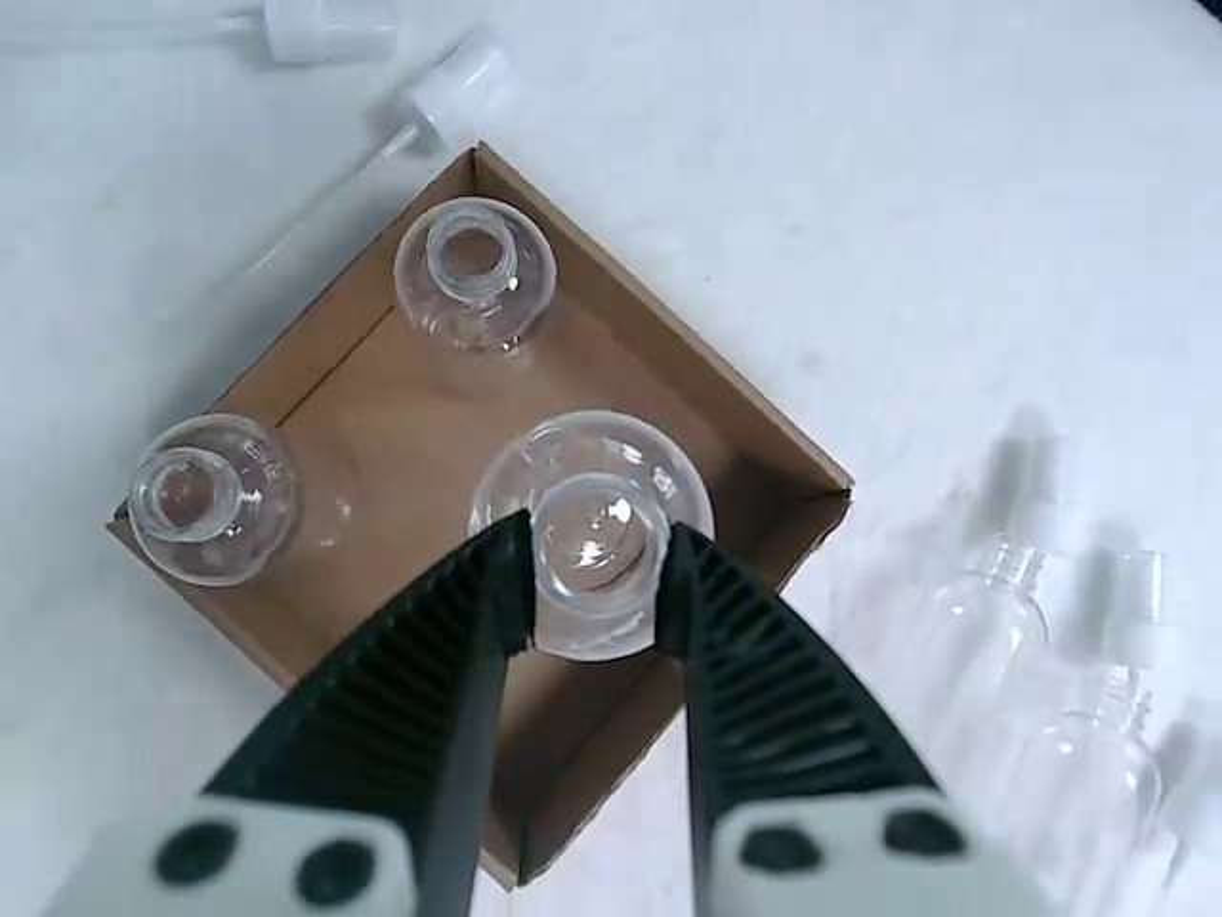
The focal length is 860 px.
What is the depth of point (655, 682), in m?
0.291
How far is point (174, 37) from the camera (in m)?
0.309
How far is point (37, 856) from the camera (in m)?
0.277
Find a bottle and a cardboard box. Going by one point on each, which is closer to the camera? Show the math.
Bottle: at (222, 501), depth ≈ 19.3 cm
Cardboard box: at (350, 377), depth ≈ 30.3 cm
Compare the depths: 19.3 < 30.3
Closer: bottle
